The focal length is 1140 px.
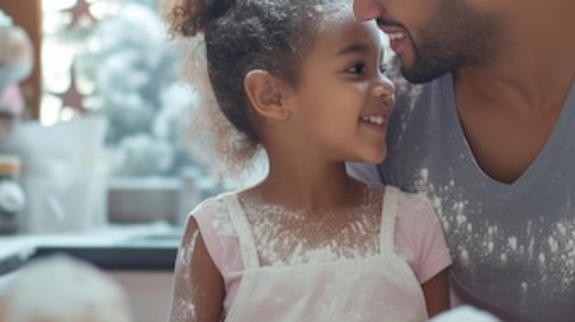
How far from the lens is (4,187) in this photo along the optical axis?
2621 mm

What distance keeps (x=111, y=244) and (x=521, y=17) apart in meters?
1.24

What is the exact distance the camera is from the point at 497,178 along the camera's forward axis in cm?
149

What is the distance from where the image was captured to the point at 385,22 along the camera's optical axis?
4.71 ft

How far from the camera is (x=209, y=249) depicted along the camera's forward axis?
57.5 inches

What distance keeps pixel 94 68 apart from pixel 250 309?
1815 mm

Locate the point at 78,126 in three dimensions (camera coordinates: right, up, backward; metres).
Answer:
(-0.51, 0.09, -2.81)

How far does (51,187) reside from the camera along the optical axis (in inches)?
107

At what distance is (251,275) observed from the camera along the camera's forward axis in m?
1.44

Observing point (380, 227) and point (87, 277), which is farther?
point (380, 227)

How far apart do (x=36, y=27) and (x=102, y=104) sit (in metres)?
0.27

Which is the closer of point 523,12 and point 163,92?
point 523,12

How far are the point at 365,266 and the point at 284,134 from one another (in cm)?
23

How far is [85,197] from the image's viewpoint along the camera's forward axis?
9.06ft

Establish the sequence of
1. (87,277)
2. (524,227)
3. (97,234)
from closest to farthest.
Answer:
(87,277)
(524,227)
(97,234)

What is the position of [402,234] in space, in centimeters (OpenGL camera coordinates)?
(15, -10, -148)

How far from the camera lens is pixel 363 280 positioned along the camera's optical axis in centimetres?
143

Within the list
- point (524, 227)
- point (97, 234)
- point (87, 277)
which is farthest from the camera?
point (97, 234)

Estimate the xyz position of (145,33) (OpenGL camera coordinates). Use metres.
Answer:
(-0.39, 0.35, -3.11)

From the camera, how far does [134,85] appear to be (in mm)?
3116

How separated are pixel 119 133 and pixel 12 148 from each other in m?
0.39

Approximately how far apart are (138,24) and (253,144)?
1544mm
